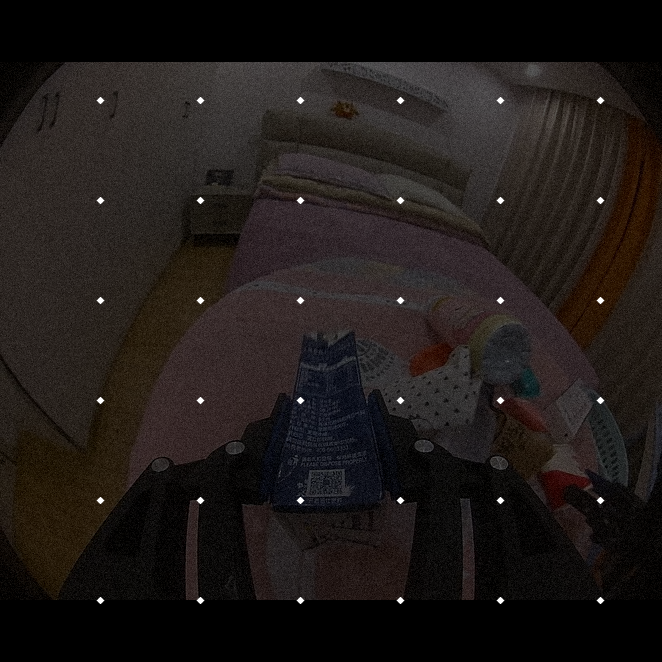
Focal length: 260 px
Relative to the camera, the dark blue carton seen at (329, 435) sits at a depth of 9 cm.
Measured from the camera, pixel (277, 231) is 90 cm away.
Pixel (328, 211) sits 122 cm from the camera.
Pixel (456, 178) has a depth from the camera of 180 cm.
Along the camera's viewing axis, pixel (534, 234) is 157 cm out.
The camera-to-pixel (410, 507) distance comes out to 15 cm.
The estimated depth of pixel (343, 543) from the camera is 8 cm.
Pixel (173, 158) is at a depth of 106 cm.
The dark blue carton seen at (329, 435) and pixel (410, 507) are 12 cm apart.
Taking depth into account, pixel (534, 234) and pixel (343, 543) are 251 cm apart.
